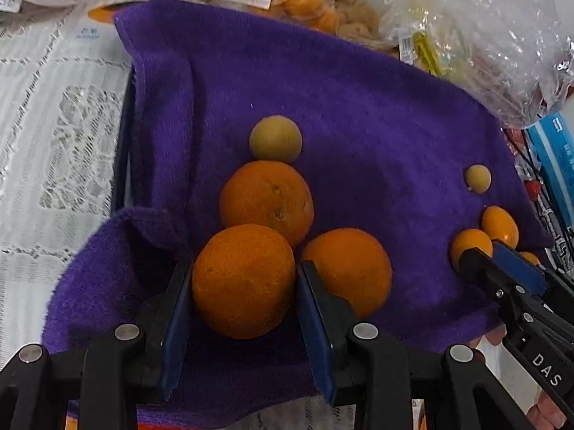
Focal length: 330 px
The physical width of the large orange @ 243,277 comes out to 3 cm.
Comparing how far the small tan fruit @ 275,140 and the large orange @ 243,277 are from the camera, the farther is the small tan fruit.
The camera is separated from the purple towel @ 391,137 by 23 cm.
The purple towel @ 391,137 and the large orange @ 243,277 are 18 cm apart.
